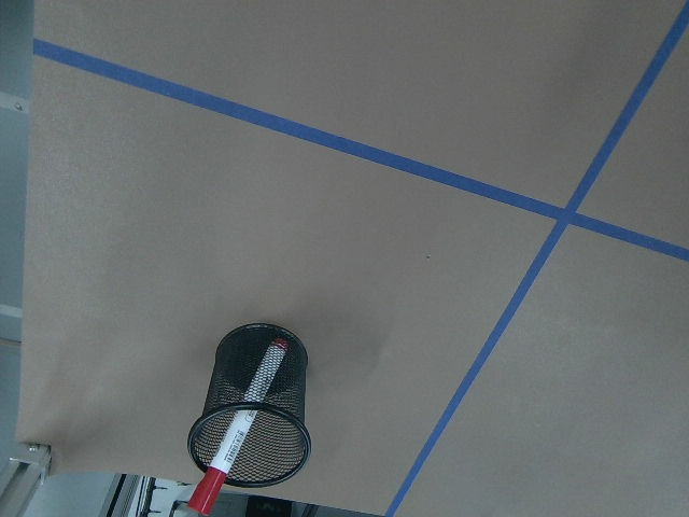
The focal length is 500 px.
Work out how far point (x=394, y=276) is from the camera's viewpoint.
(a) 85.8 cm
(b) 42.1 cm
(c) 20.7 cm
b
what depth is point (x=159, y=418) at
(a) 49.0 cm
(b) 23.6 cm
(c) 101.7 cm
a
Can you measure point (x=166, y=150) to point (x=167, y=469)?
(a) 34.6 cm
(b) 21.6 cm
a
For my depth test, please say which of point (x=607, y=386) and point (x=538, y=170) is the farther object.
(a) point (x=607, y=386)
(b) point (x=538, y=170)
a
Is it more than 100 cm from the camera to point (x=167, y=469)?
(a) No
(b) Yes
a
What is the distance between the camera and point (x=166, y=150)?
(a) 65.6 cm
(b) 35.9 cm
b
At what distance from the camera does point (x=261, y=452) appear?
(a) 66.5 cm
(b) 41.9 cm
b
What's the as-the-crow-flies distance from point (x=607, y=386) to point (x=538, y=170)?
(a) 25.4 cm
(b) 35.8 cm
a
